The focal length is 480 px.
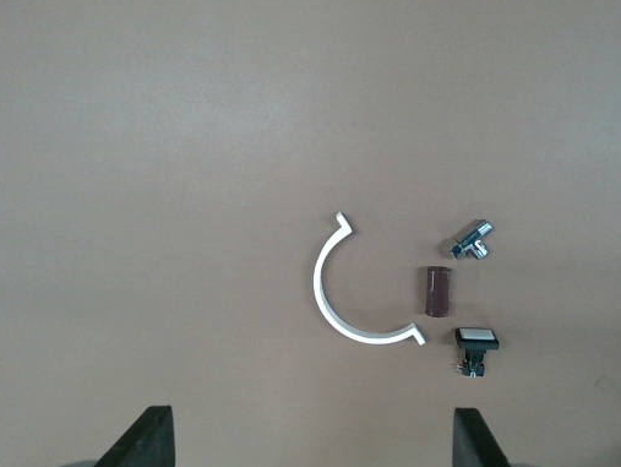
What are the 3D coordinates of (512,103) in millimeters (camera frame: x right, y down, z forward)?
(247, -159, 570)

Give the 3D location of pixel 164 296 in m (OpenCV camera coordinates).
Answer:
(-0.198, 0.086, 0.660)

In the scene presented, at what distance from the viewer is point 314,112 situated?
0.603m

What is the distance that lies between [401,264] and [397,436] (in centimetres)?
24.6

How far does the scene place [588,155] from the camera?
0.566 metres

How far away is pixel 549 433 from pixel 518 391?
0.248 ft

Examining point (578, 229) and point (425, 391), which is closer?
point (578, 229)

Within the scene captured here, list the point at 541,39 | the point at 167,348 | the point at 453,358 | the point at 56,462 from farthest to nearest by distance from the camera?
the point at 56,462 > the point at 167,348 > the point at 453,358 > the point at 541,39

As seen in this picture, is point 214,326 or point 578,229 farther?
point 214,326

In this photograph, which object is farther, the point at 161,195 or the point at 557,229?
the point at 161,195

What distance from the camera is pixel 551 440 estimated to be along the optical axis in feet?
2.022

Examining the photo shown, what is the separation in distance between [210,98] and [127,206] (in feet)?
0.592

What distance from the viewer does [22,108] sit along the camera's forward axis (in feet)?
2.134

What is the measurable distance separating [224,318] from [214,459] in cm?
21.5

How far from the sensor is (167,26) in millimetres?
613

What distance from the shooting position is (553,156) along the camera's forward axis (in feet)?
1.876

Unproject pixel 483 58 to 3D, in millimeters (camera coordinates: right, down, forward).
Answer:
(209, -212, 569)

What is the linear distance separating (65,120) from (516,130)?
0.577 m

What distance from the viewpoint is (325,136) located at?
1.984 ft

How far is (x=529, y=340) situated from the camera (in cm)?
60.3

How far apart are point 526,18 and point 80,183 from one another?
0.601 metres

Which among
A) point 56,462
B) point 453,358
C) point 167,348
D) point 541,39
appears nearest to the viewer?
point 541,39

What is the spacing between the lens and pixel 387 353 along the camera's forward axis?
630 millimetres
